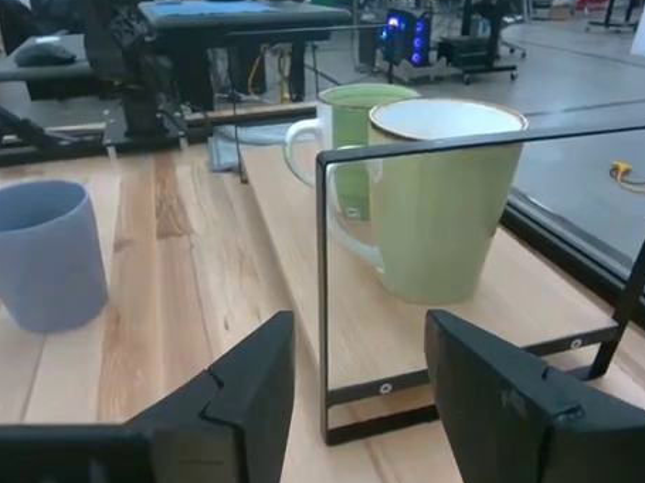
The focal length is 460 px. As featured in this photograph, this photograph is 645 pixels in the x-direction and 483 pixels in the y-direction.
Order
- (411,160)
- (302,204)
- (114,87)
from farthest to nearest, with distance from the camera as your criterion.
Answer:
(114,87) > (302,204) > (411,160)

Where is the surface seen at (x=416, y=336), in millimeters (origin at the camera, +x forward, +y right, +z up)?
(288, 58, -60)

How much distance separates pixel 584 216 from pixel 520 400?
8.649ft

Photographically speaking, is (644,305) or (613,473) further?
(644,305)

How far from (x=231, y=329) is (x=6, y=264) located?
16.4 centimetres

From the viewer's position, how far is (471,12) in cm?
457.1

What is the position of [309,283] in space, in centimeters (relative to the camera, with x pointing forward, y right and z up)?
(33.6, -1.0, -3.1)

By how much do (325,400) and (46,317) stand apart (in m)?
0.236

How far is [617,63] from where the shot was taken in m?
5.137

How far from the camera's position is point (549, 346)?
11.27 inches

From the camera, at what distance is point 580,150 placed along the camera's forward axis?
10.191ft

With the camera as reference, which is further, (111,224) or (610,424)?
(111,224)

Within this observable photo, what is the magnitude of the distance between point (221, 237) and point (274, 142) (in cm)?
24.6

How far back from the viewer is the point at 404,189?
272 mm

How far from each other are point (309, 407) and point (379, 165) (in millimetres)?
162

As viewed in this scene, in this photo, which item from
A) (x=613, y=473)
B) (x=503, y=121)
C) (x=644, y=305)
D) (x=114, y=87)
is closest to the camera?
(x=613, y=473)

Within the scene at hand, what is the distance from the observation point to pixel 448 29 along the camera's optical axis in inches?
185.22

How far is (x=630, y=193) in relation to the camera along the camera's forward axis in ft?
8.374

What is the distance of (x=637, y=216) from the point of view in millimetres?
2332

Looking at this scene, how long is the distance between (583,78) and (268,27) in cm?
464.6

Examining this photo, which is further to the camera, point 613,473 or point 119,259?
point 119,259

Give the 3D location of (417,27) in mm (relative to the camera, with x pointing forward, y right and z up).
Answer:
(4442, 912, 2062)

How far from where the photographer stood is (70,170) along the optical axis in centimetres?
64.6
